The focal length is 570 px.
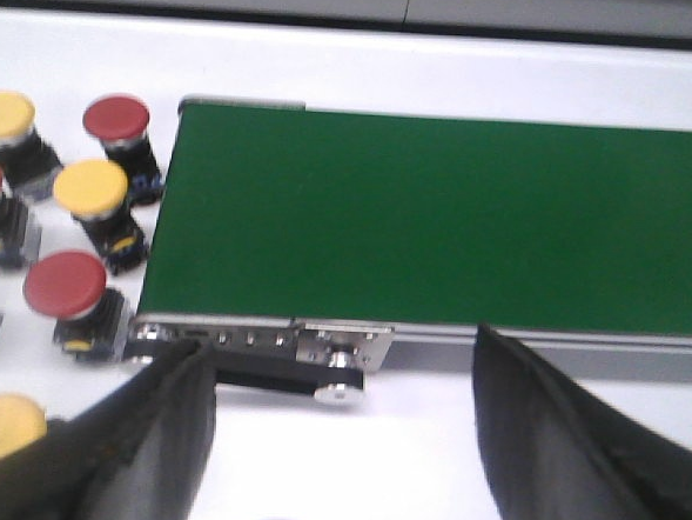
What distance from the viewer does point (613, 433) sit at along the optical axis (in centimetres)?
8.0

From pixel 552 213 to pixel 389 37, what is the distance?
257mm

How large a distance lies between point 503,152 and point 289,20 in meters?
0.255

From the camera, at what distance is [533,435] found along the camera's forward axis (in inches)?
3.75

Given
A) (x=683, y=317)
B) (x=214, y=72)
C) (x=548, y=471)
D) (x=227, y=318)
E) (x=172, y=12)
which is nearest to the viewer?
(x=548, y=471)

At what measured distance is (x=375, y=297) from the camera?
0.984 ft

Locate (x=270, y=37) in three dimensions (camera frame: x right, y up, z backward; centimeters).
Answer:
(-6.5, 19.3, -49.6)

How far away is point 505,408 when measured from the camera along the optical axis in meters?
0.107

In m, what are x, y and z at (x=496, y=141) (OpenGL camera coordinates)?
(0.095, 0.074, -0.362)

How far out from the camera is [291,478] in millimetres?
319

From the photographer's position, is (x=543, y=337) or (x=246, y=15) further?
(x=246, y=15)

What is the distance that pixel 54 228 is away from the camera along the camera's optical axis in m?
0.384

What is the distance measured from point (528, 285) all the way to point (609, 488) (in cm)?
24.7

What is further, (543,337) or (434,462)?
(434,462)

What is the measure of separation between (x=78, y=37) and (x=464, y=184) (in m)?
0.352

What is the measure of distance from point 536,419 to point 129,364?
0.223 metres

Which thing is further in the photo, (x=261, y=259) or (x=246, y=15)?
(x=246, y=15)

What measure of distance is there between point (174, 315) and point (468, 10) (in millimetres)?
377

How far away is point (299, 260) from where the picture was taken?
30.8cm

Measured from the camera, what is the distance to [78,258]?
0.955 ft

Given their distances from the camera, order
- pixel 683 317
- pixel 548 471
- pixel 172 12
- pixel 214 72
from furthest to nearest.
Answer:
pixel 172 12 > pixel 214 72 > pixel 683 317 > pixel 548 471

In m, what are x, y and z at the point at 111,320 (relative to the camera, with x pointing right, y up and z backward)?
(-0.129, -0.033, -0.319)

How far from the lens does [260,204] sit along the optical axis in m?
0.324
